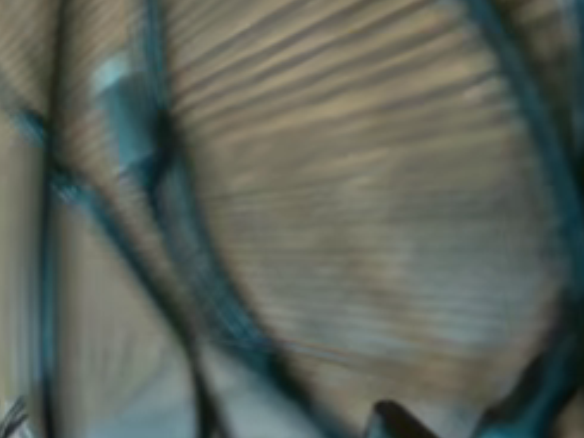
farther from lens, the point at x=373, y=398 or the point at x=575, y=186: The point at x=373, y=398.
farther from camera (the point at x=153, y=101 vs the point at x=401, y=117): The point at x=153, y=101.
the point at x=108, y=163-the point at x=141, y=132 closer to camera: The point at x=141, y=132.
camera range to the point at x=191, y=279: 22cm.
